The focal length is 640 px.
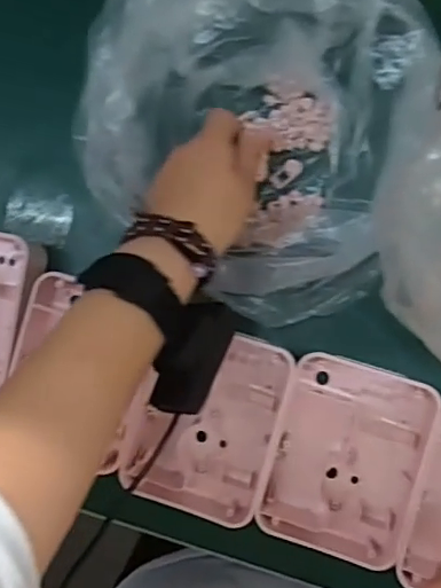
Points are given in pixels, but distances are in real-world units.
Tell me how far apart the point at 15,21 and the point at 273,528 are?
2.129 ft

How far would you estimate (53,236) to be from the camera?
0.502 m

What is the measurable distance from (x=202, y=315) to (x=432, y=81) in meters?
0.214

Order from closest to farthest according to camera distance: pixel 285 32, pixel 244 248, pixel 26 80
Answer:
1. pixel 285 32
2. pixel 244 248
3. pixel 26 80

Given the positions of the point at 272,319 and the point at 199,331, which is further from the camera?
the point at 272,319

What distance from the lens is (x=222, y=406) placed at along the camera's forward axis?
0.476m

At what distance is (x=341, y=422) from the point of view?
17.90 inches

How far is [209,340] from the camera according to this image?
38.0cm

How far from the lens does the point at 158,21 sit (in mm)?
402

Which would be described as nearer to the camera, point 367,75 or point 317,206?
point 367,75

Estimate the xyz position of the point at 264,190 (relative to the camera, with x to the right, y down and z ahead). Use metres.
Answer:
(0.032, -0.076, 0.473)

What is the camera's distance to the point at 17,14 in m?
0.762

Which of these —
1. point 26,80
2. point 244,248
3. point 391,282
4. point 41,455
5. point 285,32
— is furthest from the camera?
point 26,80

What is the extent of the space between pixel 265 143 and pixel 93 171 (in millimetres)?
116

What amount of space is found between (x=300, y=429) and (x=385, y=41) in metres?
0.263

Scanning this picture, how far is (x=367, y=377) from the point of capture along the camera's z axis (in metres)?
0.460

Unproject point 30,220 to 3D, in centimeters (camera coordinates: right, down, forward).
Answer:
(-14.9, -5.7, 50.2)

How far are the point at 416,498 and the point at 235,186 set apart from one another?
0.236 meters

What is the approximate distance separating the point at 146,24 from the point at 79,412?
24.3cm

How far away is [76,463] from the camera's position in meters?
0.319

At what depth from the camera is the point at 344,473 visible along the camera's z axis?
1.499 ft

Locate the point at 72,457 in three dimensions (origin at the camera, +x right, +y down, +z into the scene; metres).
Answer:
(-0.074, 0.082, 0.318)
